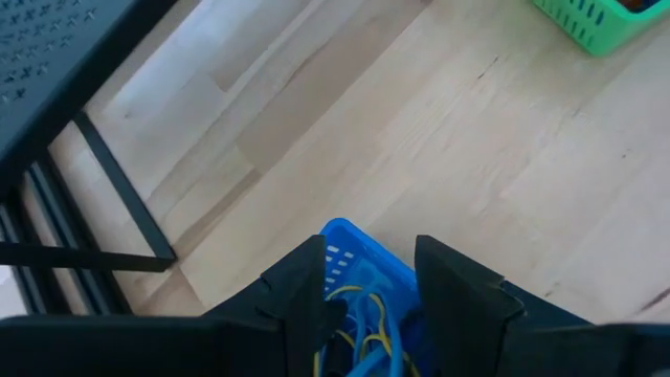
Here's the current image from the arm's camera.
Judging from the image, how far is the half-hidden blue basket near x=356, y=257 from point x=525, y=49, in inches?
In the real scene, the half-hidden blue basket near x=356, y=257 and point x=525, y=49 are separated by 7.5 inches, point to point.
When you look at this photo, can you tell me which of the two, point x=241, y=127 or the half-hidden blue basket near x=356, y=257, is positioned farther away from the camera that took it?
Between point x=241, y=127 and the half-hidden blue basket near x=356, y=257, the one lying at greater depth is point x=241, y=127.
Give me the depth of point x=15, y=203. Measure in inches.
Point x=15, y=203 lies at roughly 14.0 inches from the camera.
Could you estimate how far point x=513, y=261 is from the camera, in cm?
Point x=513, y=261 sits 21.1 centimeters from the camera.
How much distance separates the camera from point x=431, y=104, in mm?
Measured from the camera, point x=431, y=104 is 252 millimeters away.
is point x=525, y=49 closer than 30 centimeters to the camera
Yes.
